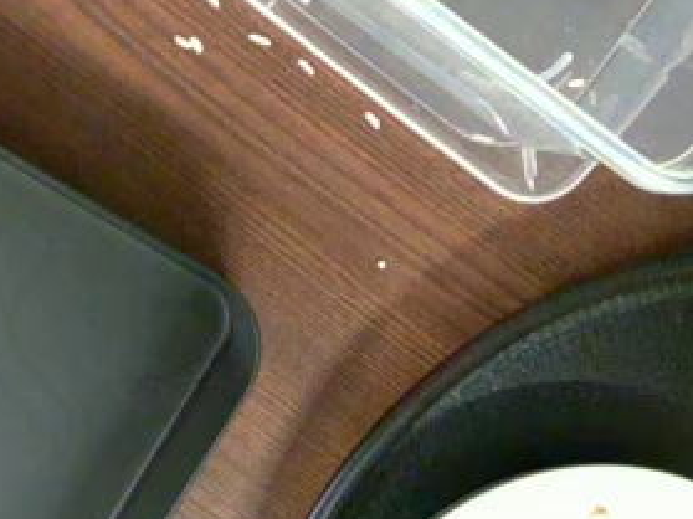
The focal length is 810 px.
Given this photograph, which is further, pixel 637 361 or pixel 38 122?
pixel 637 361

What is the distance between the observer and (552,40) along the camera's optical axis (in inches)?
10.89

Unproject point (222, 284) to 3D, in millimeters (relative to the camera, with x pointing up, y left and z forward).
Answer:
(-8, 41, 269)

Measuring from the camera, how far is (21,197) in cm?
25.9

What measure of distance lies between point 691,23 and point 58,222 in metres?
0.226

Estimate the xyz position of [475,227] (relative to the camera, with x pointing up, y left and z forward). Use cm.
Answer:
(1.2, -4.5, 28.3)

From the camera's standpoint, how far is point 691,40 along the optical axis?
0.908 ft

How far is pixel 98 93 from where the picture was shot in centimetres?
26.3

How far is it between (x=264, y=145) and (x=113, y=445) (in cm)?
11.3

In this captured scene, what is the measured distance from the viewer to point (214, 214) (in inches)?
10.70

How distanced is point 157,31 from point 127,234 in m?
0.068

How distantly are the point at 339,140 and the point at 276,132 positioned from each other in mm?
21

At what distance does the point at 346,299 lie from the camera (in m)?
0.280

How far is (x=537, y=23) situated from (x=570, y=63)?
0.018m

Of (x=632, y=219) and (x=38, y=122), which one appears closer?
(x=38, y=122)

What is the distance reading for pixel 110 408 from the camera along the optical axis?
0.887 feet

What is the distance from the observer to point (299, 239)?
276 millimetres

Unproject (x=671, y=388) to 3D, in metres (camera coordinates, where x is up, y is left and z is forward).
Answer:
(-0.047, -0.118, 0.294)

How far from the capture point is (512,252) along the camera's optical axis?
0.286 m
